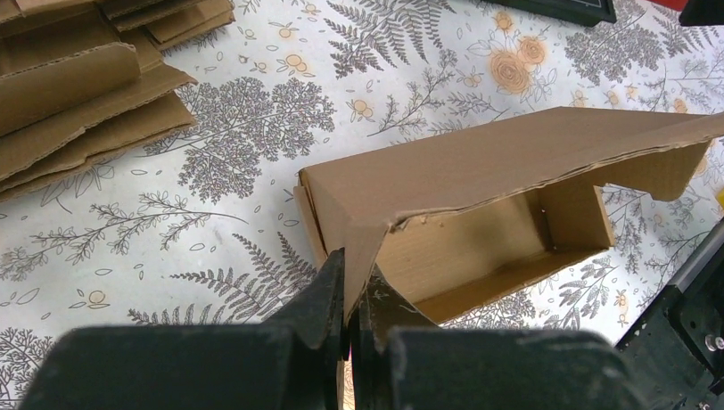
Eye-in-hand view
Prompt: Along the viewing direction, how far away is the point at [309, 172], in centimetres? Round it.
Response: It's about 22 centimetres away.

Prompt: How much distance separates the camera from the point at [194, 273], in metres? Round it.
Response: 0.23 metres.

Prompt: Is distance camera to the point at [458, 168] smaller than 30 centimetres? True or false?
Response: True

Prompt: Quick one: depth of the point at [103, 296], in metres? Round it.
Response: Around 0.21 metres.

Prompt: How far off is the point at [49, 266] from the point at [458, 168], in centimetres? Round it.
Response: About 22 centimetres.

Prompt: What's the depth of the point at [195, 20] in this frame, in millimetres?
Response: It's about 247 millimetres away.

